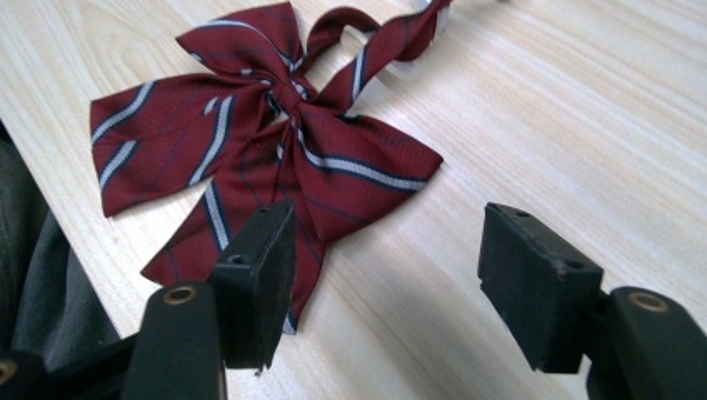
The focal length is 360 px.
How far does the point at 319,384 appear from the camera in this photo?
12.7 cm

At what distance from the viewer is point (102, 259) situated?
152 millimetres

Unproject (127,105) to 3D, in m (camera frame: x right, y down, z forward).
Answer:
(-0.107, -0.044, 0.170)

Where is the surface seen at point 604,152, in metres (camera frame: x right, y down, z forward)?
(0.100, -0.019, 0.143)

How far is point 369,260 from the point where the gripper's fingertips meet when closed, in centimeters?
3.2

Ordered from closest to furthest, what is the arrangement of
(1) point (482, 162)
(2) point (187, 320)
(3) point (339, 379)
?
(2) point (187, 320), (3) point (339, 379), (1) point (482, 162)

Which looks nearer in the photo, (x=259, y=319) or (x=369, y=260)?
(x=259, y=319)

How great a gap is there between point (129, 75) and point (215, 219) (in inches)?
4.01

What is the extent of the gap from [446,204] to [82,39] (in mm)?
218

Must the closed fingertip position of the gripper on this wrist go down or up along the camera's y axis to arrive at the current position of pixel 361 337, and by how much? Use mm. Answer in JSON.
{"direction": "down", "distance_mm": 43}

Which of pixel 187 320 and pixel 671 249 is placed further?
pixel 671 249

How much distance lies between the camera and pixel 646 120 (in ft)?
0.478

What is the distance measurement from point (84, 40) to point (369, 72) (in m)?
0.168

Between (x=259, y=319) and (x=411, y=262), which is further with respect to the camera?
(x=411, y=262)

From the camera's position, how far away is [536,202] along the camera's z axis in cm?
14.0

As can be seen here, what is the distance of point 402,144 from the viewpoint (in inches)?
5.84

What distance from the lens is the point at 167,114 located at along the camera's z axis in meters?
0.169

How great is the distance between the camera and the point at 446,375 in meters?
0.123

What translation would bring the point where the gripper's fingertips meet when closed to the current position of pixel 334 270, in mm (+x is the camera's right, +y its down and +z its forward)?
(-16, 21, 27)

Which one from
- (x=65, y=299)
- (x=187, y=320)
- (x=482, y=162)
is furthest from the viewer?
(x=65, y=299)

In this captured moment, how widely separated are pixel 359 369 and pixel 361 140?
0.085 meters

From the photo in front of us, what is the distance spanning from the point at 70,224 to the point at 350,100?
0.136 meters

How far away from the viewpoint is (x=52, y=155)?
17.5cm

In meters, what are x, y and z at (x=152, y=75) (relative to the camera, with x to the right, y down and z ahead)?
(-0.103, -0.064, 0.185)

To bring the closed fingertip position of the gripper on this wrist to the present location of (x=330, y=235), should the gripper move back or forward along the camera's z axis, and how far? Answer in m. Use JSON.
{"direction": "forward", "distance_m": 0.022}

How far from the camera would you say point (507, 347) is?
0.406 ft

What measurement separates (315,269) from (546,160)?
0.101m
